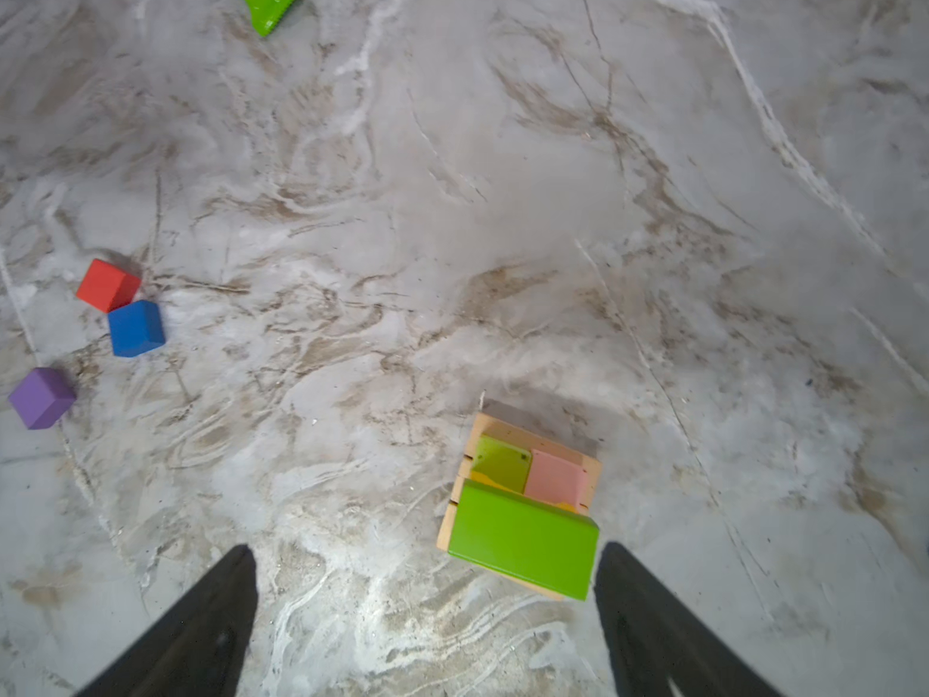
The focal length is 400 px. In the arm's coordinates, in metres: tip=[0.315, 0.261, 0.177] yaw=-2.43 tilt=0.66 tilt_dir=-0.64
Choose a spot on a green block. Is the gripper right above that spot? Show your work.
Green block: at (523, 539)
Where the gripper would land: (455, 493)
Offset right in the picture ≈ 0.029 m
Offset up in the picture ≈ -0.017 m
Picture right, in the arm's axes = (cos(yaw), sin(yaw)) = (cos(-2.43), sin(-2.43)) = (-0.757, -0.653)
Picture up, in the arm's axes = (-sin(yaw), cos(yaw)) = (0.653, -0.757)
Move = offset right * picture right + offset up * picture up = 0.029 * (-0.757, -0.653) + (-0.017) * (0.653, -0.757) = (-0.033, -0.006) m
Goal = tip + move = (0.315, 0.261) + (-0.033, -0.006) = (0.282, 0.255) m
Length of the move = sqrt((-0.033)^2 + (-0.006)^2) = 0.034 m
Lined up (within 0.02 m)? 0.034 >= 0.02, so no
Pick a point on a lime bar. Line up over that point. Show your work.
Lime bar: at (505, 462)
Where the gripper would land: (455, 493)
Offset right in the picture ≈ 0.024 m
Offset up in the picture ≈ 0.007 m
Picture right, in the arm's axes = (cos(yaw), sin(yaw)) = (cos(-2.43), sin(-2.43)) = (-0.757, -0.653)
Picture up, in the arm's axes = (-sin(yaw), cos(yaw)) = (0.653, -0.757)
Move = offset right * picture right + offset up * picture up = 0.024 * (-0.757, -0.653) + 0.007 * (0.653, -0.757) = (-0.014, -0.021) m
Goal = tip + move = (0.315, 0.261) + (-0.014, -0.021) = (0.301, 0.240) m
Length of the move = sqrt((-0.014)^2 + (-0.021)^2) = 0.025 m
Lined up to begin with (within 0.02 m)? 0.025 >= 0.02, so no
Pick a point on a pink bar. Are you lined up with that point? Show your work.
Pink bar: at (554, 477)
Where the gripper would land: (455, 493)
Offset right in the picture ≈ 0.049 m
Offset up in the picture ≈ 0.000 m
Picture right, in the arm's axes = (cos(yaw), sin(yaw)) = (cos(-2.43), sin(-2.43)) = (-0.757, -0.653)
Picture up, in the arm's axes = (-sin(yaw), cos(yaw)) = (0.653, -0.757)
Move = offset right * picture right + offset up * picture up = 0.049 * (-0.757, -0.653) + 0.000 * (0.653, -0.757) = (-0.037, -0.032) m
Goal = tip + move = (0.315, 0.261) + (-0.037, -0.032) = (0.278, 0.229) m
Length of the move = sqrt((-0.037)^2 + (-0.032)^2) = 0.049 m
Lined up (within 0.02 m)? 0.049 >= 0.02, so no
